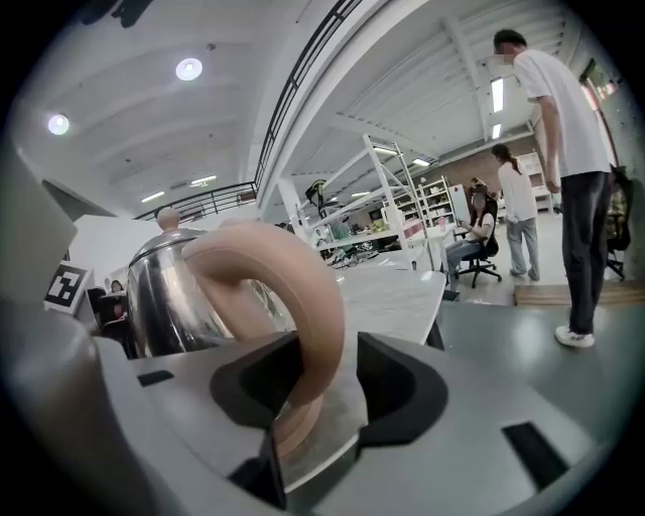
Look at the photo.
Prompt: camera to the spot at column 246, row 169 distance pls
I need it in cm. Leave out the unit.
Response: 557.8

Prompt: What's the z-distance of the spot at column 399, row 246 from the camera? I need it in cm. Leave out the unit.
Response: 242.7

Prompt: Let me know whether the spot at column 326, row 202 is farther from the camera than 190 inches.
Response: no

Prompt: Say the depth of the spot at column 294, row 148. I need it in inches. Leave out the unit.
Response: 80.9

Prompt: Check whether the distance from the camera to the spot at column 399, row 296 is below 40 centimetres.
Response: yes

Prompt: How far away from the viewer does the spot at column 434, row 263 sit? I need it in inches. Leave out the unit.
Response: 65.2

